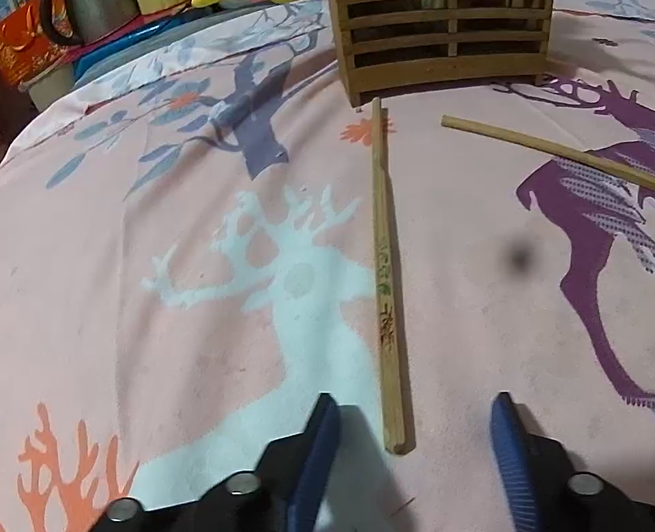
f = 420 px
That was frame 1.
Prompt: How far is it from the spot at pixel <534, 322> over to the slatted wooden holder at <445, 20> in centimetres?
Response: 19.6

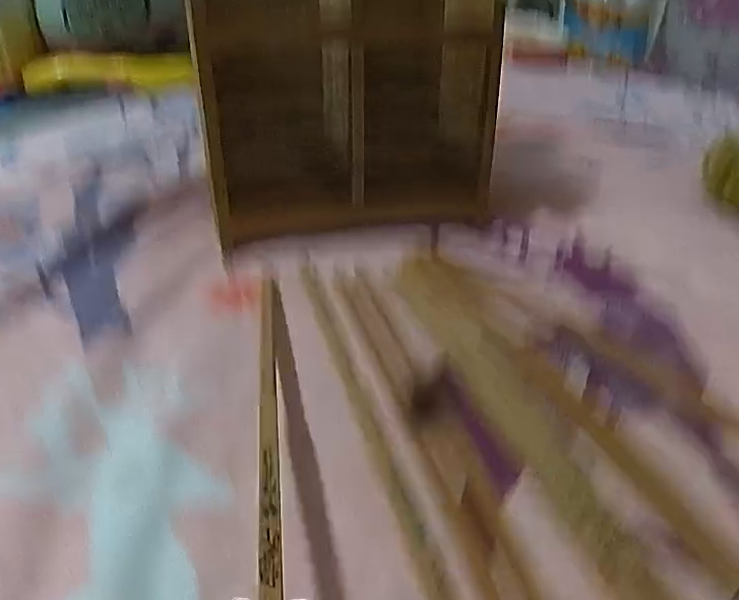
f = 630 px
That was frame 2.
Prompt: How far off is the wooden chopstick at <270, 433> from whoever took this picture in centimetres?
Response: 19.4

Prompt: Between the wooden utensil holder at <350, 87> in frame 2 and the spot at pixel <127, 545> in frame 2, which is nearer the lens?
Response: spot at pixel <127, 545> in frame 2

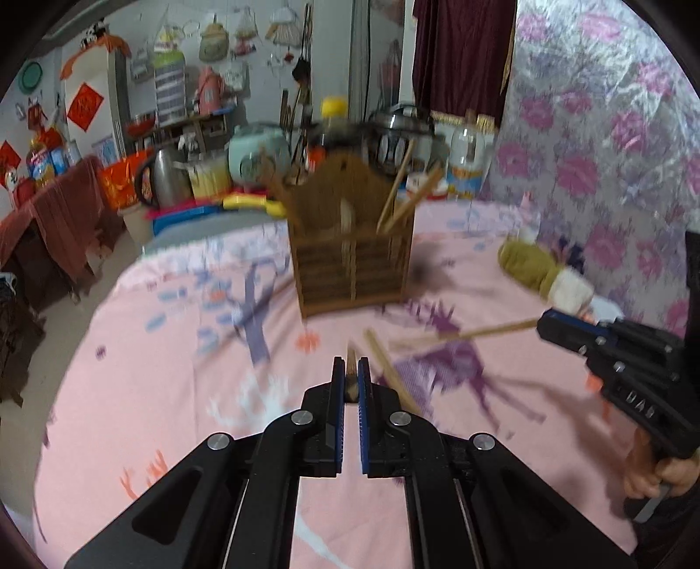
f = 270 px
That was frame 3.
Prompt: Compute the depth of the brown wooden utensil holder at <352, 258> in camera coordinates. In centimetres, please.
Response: 30.9

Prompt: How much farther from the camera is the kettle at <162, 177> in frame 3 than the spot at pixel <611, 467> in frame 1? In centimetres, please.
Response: 59.2

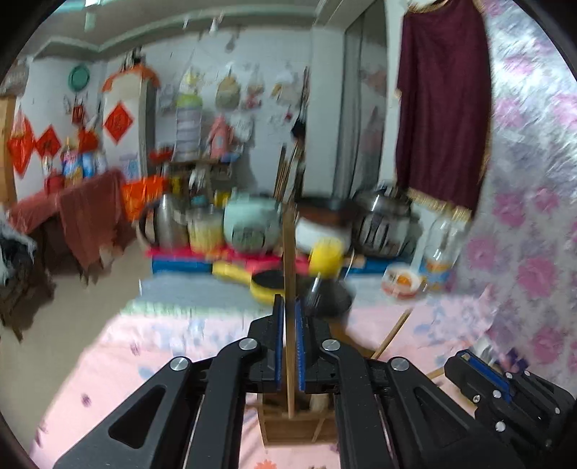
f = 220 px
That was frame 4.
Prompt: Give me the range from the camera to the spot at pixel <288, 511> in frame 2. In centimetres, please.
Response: 17.2

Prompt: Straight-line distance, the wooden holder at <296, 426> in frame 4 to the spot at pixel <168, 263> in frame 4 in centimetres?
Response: 74.7

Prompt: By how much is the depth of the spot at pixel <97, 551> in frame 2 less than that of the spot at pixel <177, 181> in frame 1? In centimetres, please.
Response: 7.3

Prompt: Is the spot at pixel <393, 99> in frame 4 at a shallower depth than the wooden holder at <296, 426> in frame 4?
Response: no

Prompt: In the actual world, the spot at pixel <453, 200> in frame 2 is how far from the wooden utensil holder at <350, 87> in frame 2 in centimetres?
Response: 8.2

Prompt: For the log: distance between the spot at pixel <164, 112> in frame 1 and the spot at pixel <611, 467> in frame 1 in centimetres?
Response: 35.1

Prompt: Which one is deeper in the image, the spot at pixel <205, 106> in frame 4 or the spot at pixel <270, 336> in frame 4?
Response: spot at pixel <205, 106> in frame 4

